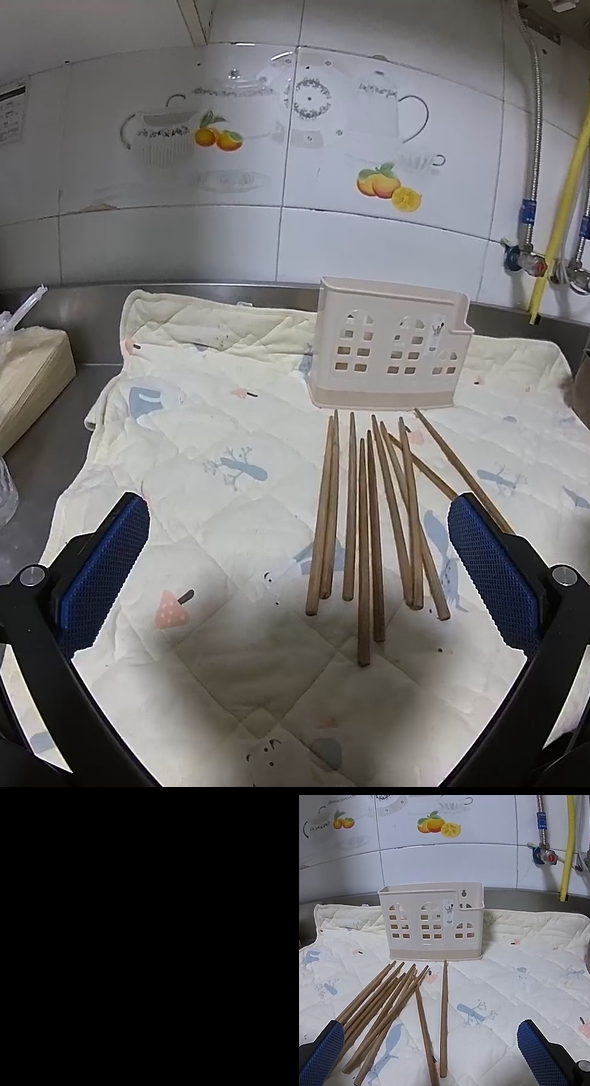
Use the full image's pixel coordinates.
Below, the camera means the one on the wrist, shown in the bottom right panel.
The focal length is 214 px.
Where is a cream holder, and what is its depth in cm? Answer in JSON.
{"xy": [433, 931], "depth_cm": 39.1}
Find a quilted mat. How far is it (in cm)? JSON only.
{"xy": [516, 1004], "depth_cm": 29.9}
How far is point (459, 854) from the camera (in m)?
0.44
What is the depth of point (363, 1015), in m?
0.30
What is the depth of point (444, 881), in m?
0.48
